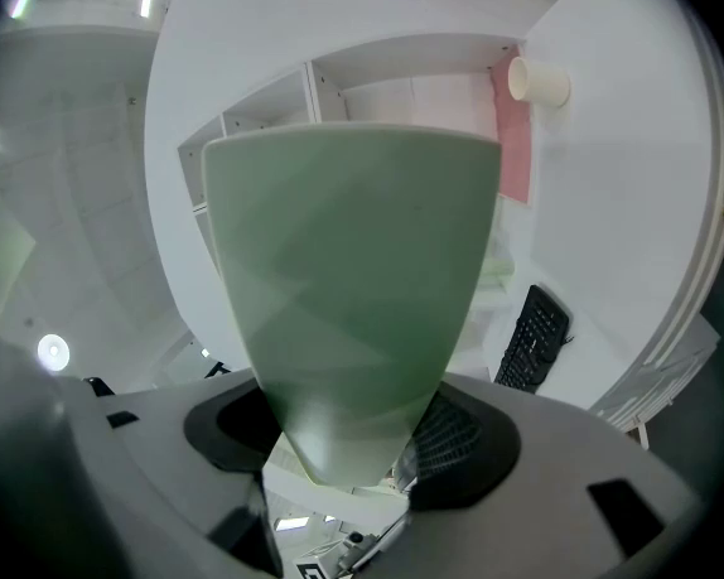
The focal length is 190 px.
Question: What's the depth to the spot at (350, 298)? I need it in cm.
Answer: 4.0 centimeters

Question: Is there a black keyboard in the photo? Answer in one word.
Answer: Yes

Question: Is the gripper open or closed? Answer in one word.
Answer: Open

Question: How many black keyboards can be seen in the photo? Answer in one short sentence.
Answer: There is one black keyboard.

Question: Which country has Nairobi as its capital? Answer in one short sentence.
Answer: Nairobi is the capital of Kenya.

